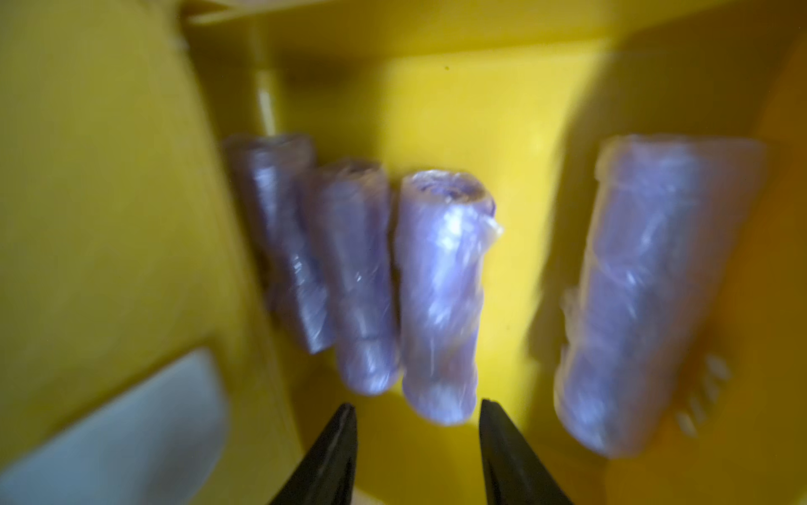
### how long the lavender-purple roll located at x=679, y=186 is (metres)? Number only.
0.105

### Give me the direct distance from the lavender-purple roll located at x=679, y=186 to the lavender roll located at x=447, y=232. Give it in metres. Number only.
0.063

